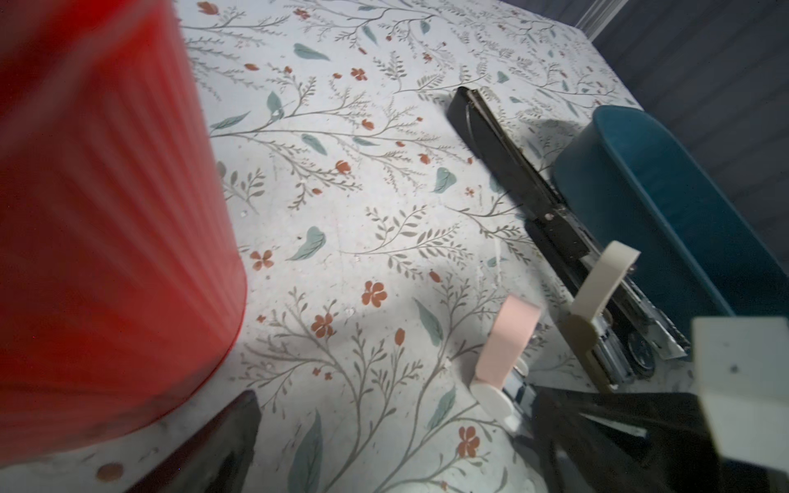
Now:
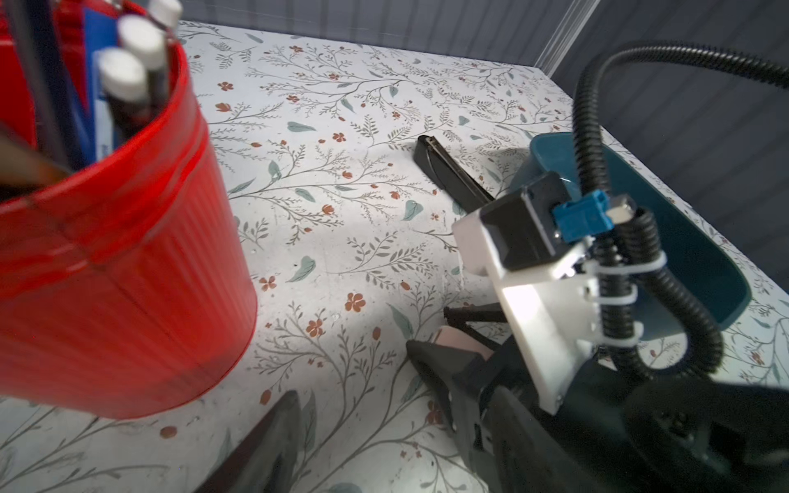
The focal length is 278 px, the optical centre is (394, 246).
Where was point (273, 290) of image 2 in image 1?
[269, 269]
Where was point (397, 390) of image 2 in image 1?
[423, 413]
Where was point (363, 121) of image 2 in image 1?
[388, 59]
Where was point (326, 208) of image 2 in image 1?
[340, 166]
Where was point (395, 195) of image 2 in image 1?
[424, 159]
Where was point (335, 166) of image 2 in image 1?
[353, 111]
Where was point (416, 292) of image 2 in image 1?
[447, 285]
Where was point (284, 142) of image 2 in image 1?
[288, 69]
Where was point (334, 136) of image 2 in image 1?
[353, 71]
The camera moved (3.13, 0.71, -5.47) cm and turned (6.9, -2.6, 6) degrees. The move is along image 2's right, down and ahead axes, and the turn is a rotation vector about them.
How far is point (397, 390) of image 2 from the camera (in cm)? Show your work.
Same point in image 1: (423, 413)
Lens distortion: small, but non-square pixels can throw off triangulation
Depth ≈ 19.9 cm
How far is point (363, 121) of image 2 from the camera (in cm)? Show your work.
Same point in image 1: (388, 59)
Lens distortion: small, but non-square pixels can throw off triangulation
Depth ≈ 36.5 cm
